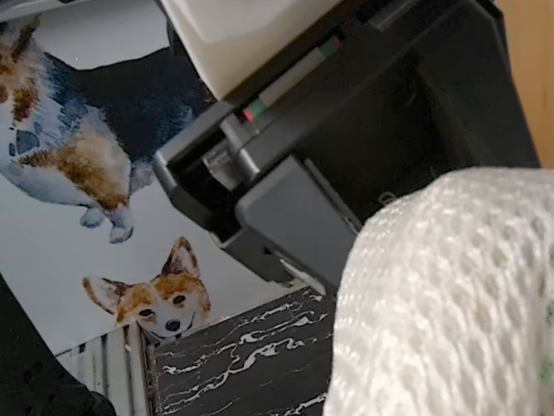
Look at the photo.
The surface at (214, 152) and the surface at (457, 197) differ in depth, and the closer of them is the surface at (457, 197).
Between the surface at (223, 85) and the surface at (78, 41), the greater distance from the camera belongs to the surface at (78, 41).
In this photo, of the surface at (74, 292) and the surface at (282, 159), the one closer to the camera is the surface at (282, 159).
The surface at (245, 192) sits 0.15 m from the camera.
